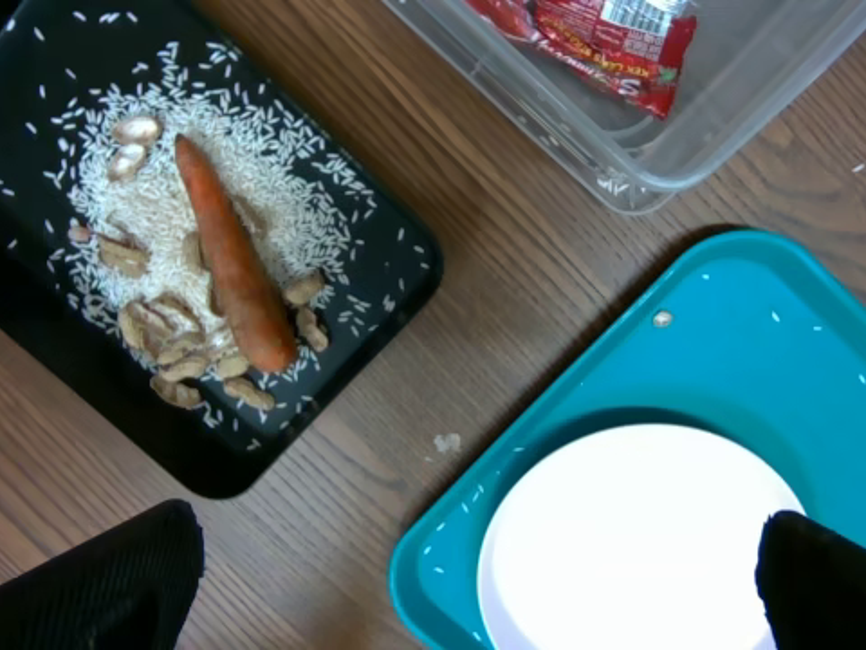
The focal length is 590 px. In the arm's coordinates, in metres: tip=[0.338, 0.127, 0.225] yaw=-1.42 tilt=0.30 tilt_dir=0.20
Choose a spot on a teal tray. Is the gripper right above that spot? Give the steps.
Teal tray: at (774, 369)
Spot straight below the gripper: (487, 323)
Error right in the image ≈ 0.157 m
Error up in the image ≈ -0.022 m
Image right, in the arm's axes = (cos(yaw), sin(yaw)) = (cos(-1.42), sin(-1.42)) = (0.150, -0.989)
Image up, in the arm's axes = (-sin(yaw), cos(yaw)) = (0.989, 0.150)
Move = error right * image right + error up * image up = 0.157 * (0.150, -0.989) + (-0.022) * (0.989, 0.150) = (0.002, -0.159) m
Goal = tip + move = (0.338, 0.127) + (0.002, -0.159) = (0.340, -0.032) m
Distance to move = sqrt(0.002^2 + (-0.159)^2) = 0.159 m
Lined up (within 0.02 m)? 0.159 >= 0.02, so no
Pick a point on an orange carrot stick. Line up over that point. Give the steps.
Orange carrot stick: at (253, 307)
Spot straight below the gripper: (487, 323)
Error right in the image ≈ -0.120 m
Error up in the image ≈ 0.010 m
Image right, in the arm's axes = (cos(yaw), sin(yaw)) = (cos(-1.42), sin(-1.42)) = (0.150, -0.989)
Image up, in the arm's axes = (-sin(yaw), cos(yaw)) = (0.989, 0.150)
Move = error right * image right + error up * image up = -0.120 * (0.150, -0.989) + 0.010 * (0.989, 0.150) = (-0.008, 0.120) m
Goal = tip + move = (0.338, 0.127) + (-0.008, 0.120) = (0.330, 0.247) m
Distance to move = sqrt((-0.008)^2 + 0.120^2) = 0.120 m
Lined up before moving (within 0.02 m)? 0.120 >= 0.02, so no
